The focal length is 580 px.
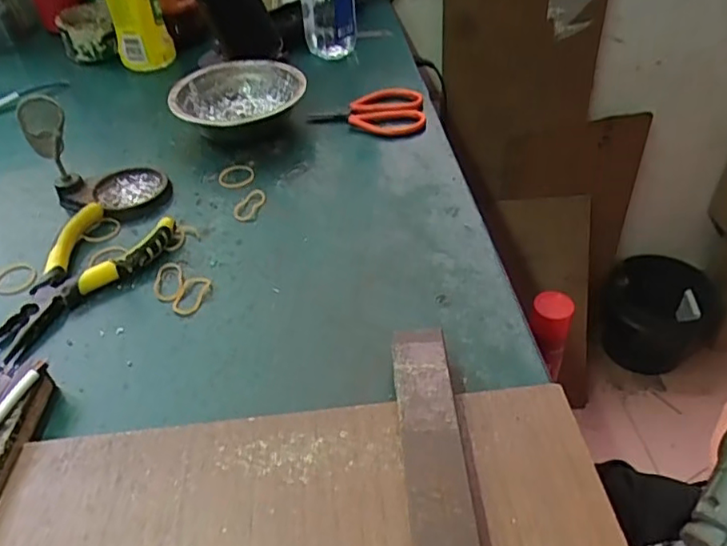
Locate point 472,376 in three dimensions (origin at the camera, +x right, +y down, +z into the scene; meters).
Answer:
(0.064, 0.061, 0.344)

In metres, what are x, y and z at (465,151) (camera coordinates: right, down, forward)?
(0.153, -0.183, 0.881)

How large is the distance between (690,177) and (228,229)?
81.6cm

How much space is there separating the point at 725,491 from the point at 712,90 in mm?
789

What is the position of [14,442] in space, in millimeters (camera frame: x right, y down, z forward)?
(-188, 91, 314)

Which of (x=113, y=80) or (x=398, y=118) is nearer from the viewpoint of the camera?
(x=398, y=118)

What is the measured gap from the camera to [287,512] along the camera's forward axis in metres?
0.284

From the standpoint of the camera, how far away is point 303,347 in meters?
0.370

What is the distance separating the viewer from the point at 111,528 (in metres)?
0.283

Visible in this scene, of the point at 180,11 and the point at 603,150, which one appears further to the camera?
the point at 603,150

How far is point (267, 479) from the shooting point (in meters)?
0.298

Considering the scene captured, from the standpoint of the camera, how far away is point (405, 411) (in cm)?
30.3

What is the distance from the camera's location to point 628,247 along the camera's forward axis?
104.0 cm

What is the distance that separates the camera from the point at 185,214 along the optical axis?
0.476 meters

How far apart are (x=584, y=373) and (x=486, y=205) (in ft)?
1.320

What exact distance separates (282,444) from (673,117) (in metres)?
0.774

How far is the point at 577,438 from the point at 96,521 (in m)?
0.245

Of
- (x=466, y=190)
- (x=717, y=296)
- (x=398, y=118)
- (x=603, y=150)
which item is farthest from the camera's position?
(x=717, y=296)

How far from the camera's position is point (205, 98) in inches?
22.59

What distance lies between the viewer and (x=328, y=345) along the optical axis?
0.371 metres

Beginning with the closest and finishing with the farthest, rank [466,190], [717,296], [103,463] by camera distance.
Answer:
[103,463] < [466,190] < [717,296]

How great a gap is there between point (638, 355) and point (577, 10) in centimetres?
70.3

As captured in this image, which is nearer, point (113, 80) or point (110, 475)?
point (110, 475)
